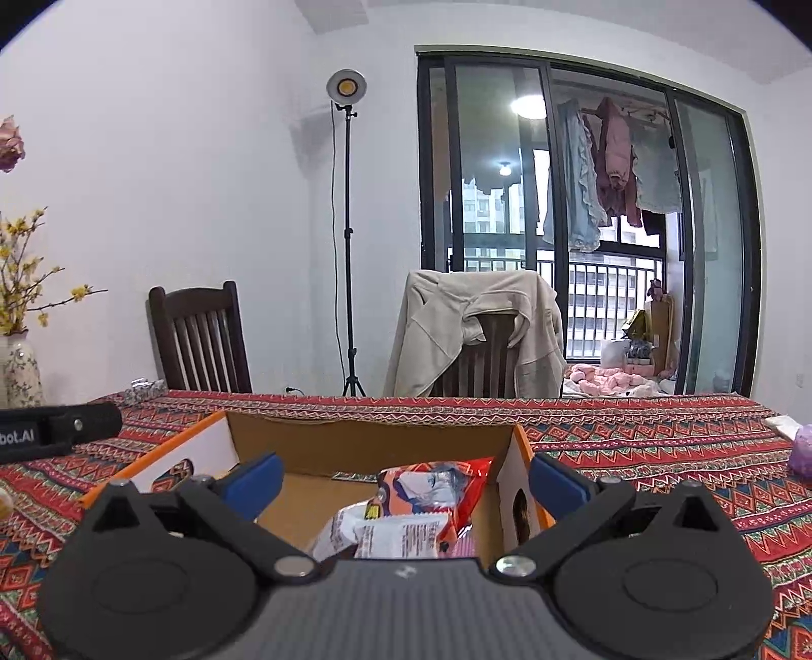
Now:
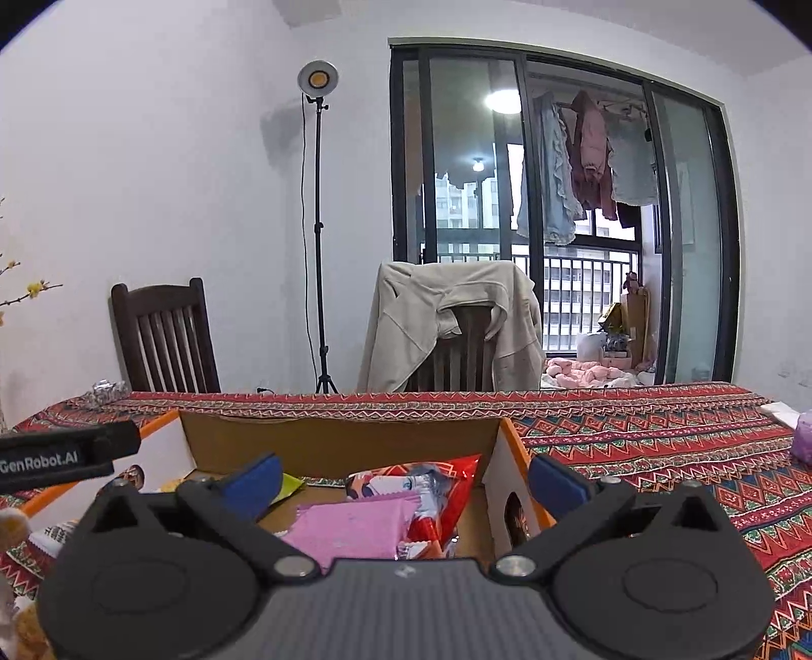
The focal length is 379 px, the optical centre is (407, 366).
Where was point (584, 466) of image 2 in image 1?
[590, 470]
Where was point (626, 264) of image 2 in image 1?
[650, 271]
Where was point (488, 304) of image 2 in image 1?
[512, 312]
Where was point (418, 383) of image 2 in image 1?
[444, 387]
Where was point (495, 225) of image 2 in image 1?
[522, 229]
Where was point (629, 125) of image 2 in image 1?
[653, 131]
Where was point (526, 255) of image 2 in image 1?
[551, 261]
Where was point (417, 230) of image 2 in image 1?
[445, 234]
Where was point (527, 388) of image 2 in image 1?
[547, 395]
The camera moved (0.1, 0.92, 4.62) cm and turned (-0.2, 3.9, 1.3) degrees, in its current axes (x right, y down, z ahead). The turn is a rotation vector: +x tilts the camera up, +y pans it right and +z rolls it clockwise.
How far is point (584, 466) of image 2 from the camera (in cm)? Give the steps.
Same point in image 1: (590, 470)
Lens distortion: too large to triangulate
Depth by eye ≈ 35.0 cm
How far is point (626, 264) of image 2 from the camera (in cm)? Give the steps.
Same point in image 1: (650, 271)
Lens distortion: too large to triangulate
Depth by eye ≈ 347.0 cm
